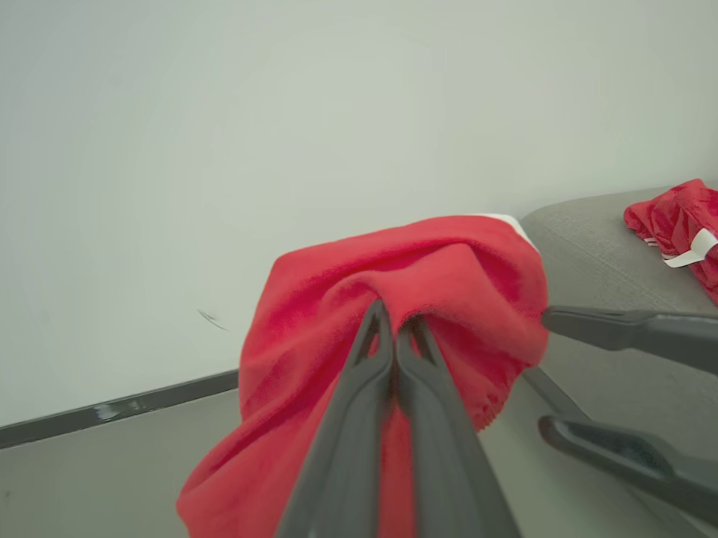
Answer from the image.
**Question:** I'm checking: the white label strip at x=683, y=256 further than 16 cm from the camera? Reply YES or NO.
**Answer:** YES

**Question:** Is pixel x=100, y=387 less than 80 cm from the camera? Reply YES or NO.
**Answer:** YES

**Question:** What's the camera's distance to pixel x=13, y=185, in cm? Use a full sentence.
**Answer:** The distance between the lens and pixel x=13, y=185 is 41.7 cm.

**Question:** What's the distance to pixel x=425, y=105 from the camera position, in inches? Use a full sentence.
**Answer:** Looking through the camera, pixel x=425, y=105 is about 20.3 in away.

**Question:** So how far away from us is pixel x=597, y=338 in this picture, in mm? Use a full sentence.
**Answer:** Measured from the camera, pixel x=597, y=338 is 112 mm away.

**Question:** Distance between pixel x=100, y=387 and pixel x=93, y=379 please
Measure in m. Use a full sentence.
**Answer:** The straight-line distance between pixel x=100, y=387 and pixel x=93, y=379 is 0.021 m.

